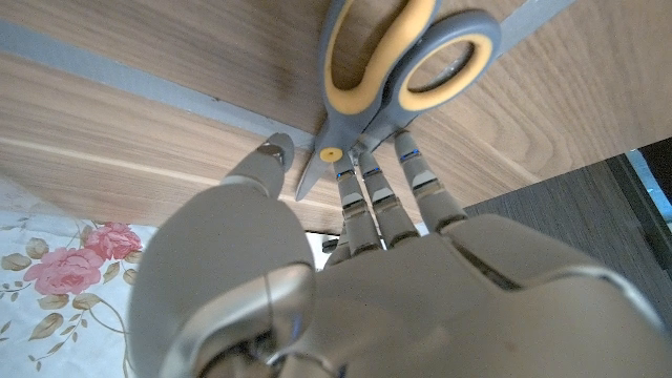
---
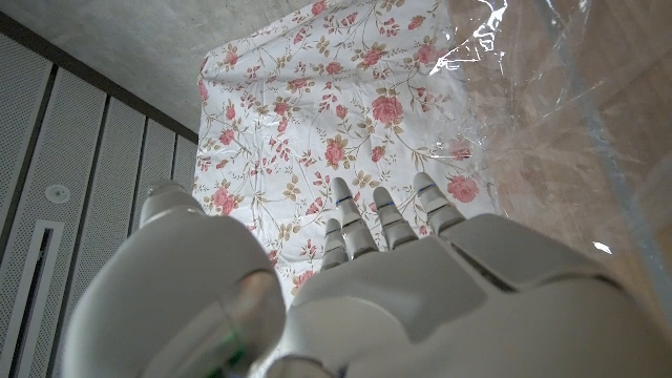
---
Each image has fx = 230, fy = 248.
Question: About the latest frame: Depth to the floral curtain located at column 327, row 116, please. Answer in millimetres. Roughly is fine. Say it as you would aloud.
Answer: seven hundred millimetres

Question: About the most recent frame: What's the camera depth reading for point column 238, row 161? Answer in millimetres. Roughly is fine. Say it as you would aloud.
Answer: seven hundred sixty-two millimetres

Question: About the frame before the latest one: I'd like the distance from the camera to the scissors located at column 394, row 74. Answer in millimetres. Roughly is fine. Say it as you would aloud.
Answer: one hundred seventeen millimetres

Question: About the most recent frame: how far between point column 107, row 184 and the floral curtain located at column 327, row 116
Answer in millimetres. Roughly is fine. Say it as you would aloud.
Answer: one thousand two hundred ten millimetres

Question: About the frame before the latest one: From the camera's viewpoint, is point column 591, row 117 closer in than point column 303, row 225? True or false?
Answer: true

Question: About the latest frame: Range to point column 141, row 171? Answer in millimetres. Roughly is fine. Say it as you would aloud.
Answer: one thousand three hundred thirty-six millimetres

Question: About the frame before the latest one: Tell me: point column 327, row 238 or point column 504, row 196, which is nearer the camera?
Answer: point column 327, row 238

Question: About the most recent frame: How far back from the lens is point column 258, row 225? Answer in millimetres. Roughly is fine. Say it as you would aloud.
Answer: six hundred seventy-eight millimetres

